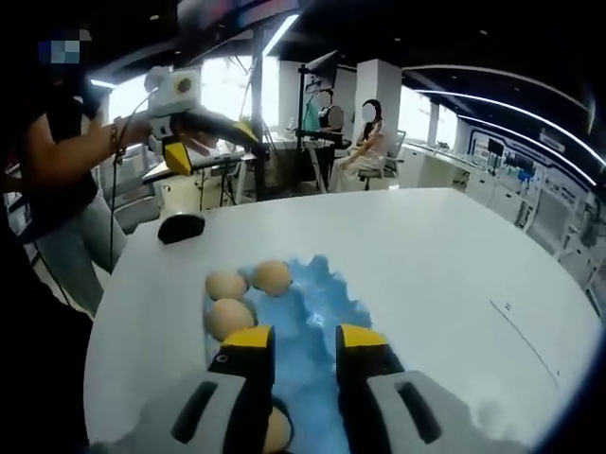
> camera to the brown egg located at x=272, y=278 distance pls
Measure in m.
Somewhere near 0.191 m.
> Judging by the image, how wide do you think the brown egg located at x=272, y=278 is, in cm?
roughly 3.8 cm
